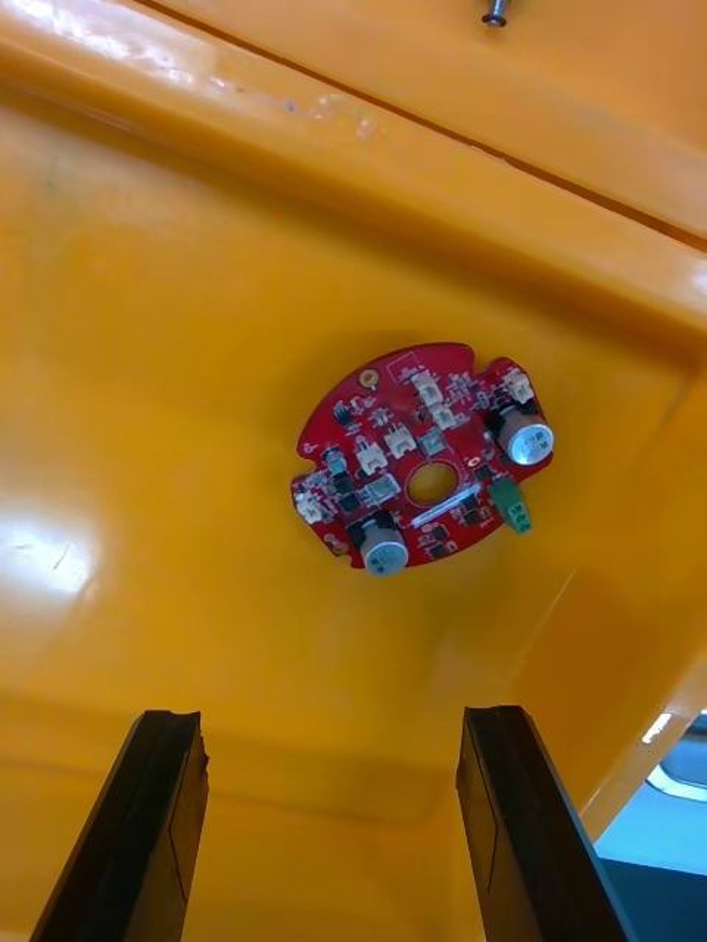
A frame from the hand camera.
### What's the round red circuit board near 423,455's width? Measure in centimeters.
8.9 cm

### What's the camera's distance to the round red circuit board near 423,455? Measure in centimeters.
20.2 cm

